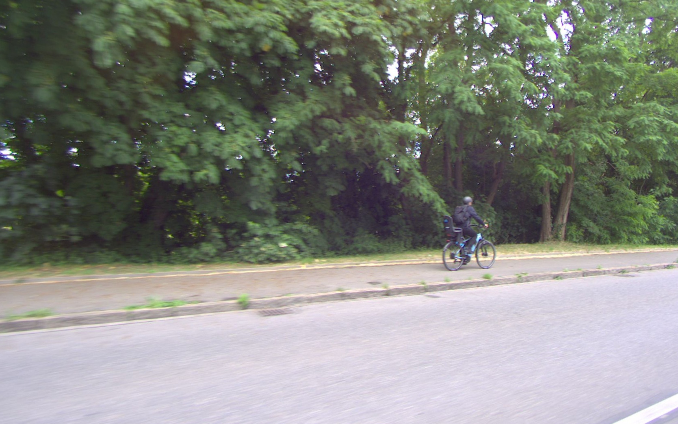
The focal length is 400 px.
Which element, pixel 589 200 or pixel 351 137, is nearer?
pixel 351 137

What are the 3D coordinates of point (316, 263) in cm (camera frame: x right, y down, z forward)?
(-55, 121, 979)

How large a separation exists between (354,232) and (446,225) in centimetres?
519

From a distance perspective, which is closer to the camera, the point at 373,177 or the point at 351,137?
the point at 351,137

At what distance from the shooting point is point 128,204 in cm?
990

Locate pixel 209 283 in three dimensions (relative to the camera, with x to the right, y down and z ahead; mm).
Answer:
(-2359, 1251, 7293)

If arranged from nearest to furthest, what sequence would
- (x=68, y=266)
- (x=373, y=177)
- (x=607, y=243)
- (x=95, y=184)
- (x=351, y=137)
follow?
(x=68, y=266) → (x=95, y=184) → (x=351, y=137) → (x=373, y=177) → (x=607, y=243)

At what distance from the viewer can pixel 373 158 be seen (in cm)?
1342

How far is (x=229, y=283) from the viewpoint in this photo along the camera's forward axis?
7309 mm

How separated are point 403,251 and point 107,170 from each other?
8.31 metres

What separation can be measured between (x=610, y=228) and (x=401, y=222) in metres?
11.5

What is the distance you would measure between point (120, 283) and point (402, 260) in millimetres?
6828

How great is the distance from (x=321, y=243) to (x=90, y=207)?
6388mm

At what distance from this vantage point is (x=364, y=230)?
14.7 m

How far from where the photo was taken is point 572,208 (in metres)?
19.4

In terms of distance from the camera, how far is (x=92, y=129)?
29.7 feet

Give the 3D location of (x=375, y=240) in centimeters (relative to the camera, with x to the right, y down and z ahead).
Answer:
(123, 92, 1336)

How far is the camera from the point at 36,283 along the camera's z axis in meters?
6.66

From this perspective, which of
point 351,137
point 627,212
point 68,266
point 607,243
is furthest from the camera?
point 627,212

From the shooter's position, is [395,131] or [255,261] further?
[395,131]

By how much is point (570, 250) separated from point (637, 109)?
17.2 feet

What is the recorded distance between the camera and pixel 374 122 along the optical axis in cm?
1069

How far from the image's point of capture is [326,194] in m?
12.9
